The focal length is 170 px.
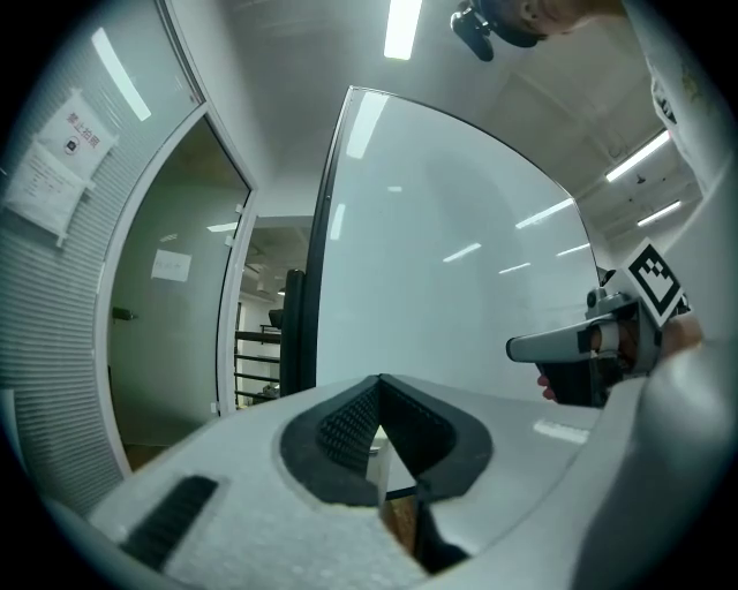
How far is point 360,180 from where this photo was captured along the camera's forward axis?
0.245 m

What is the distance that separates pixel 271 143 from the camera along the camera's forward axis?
4.391 feet

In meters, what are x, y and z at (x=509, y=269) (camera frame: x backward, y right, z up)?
(-0.282, 0.261, 0.047)

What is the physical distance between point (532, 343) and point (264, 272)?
4.498m

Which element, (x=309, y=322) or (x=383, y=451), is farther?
(x=309, y=322)

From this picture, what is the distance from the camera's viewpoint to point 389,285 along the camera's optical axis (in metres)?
0.224

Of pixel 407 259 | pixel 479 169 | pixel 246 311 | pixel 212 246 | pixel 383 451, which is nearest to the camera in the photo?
pixel 383 451

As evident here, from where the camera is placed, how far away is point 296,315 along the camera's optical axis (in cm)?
18.5

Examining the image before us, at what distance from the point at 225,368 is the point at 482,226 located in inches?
69.91

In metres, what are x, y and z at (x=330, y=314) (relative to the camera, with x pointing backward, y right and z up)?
(-0.202, -0.050, -0.024)

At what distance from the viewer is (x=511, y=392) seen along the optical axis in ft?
0.785

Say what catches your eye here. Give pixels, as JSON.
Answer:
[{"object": "open doorway", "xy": [173, 335]}]

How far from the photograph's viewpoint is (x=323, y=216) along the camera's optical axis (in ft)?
0.721

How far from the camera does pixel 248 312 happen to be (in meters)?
3.595

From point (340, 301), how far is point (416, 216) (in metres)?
0.176

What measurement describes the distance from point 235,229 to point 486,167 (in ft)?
5.925

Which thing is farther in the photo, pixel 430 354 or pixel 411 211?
pixel 411 211

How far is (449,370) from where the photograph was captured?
0.221m
